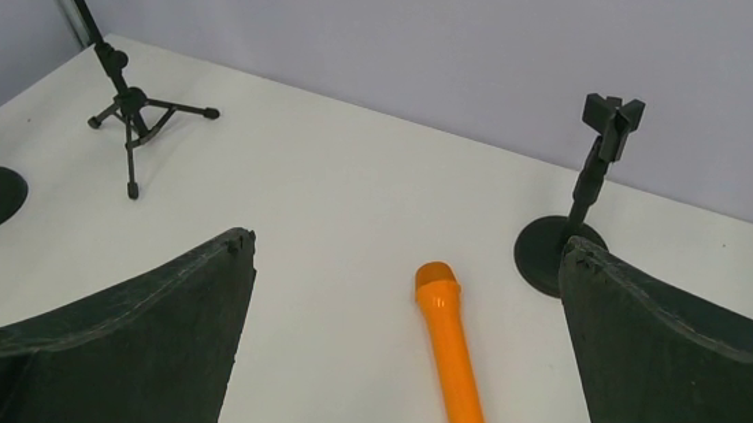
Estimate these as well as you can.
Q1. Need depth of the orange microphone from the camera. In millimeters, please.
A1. Approx. 542 mm

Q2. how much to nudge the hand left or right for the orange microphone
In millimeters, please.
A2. Right: 25 mm

